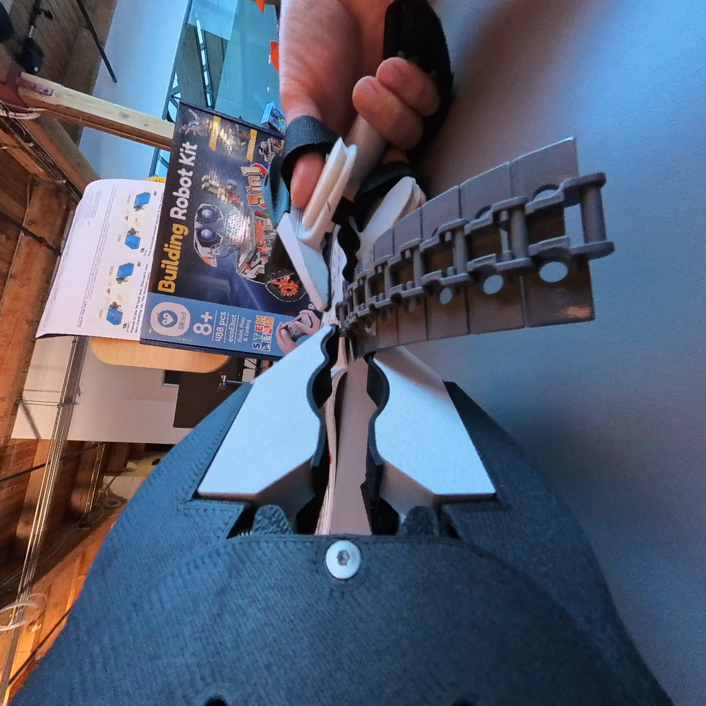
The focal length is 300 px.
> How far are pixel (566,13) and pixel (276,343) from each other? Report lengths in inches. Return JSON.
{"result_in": 15.0}
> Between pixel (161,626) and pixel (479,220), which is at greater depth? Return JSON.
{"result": "pixel (479,220)"}
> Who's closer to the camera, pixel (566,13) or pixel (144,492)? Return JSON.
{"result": "pixel (144,492)"}
